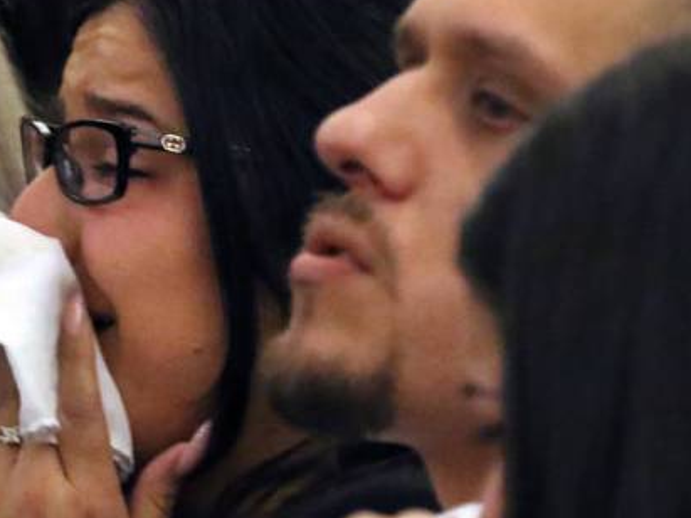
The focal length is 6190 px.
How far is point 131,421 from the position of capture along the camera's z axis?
5584 mm

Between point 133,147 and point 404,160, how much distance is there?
90 cm

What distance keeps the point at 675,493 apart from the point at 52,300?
227 cm

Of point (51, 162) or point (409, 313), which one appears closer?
point (409, 313)

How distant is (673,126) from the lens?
3434 mm

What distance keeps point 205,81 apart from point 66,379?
309 millimetres

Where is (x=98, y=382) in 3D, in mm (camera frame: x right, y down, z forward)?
(-221, 111, 5536)

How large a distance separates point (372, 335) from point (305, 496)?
87cm

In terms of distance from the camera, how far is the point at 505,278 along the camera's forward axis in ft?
11.4

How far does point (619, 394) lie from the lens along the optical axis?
10.9 ft

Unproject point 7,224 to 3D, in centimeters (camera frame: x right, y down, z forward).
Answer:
(-31, -3, 559)

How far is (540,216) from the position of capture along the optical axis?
344cm

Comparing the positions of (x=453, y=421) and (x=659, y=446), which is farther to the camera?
(x=453, y=421)

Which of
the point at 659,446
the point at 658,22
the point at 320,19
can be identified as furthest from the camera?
the point at 320,19

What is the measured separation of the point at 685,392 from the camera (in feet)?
10.9

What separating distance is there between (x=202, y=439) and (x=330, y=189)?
0.89 feet

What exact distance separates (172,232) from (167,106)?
11 cm

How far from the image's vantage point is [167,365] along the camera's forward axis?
546 centimetres

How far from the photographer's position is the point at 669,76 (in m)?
3.49

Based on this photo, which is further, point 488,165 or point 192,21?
point 192,21

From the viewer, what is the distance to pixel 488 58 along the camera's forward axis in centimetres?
453

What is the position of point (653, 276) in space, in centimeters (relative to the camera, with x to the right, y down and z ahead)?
(17, 1, 336)

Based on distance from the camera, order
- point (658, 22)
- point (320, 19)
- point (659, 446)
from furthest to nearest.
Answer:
1. point (320, 19)
2. point (658, 22)
3. point (659, 446)
